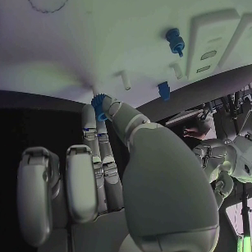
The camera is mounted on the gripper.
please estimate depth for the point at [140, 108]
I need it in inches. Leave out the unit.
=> 11.8
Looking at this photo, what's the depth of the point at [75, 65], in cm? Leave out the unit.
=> 9.5
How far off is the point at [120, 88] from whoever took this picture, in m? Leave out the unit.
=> 0.166
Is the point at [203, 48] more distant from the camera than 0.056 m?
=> Yes
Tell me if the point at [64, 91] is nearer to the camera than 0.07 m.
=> No
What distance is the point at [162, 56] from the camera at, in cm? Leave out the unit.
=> 12.2
